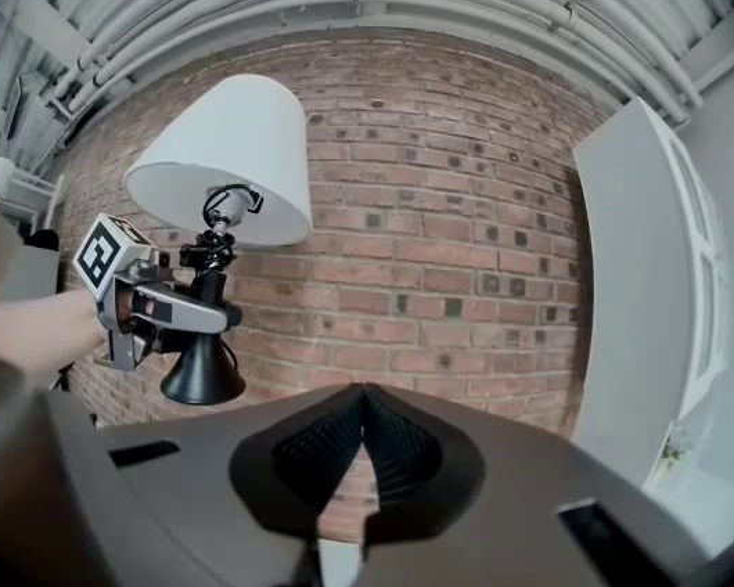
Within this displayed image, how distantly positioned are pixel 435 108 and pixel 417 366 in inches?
27.09

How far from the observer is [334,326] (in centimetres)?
44.5

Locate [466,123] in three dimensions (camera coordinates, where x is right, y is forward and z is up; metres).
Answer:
(0.281, 0.454, 0.474)

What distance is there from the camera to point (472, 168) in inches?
17.70

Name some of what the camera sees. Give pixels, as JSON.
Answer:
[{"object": "lamp", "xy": [223, 161]}]

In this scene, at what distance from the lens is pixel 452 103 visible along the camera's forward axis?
457 millimetres

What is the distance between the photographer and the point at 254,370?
445mm

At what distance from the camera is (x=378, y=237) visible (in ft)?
1.473

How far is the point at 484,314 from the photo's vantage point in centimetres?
44.0

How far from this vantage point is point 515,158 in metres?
0.448

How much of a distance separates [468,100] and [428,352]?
0.737 meters

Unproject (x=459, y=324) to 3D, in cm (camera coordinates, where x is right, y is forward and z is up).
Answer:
(20.3, 44.0, -7.0)

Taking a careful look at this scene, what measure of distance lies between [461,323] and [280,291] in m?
0.410

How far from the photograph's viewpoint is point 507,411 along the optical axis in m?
0.430

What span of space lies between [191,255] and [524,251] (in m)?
0.631
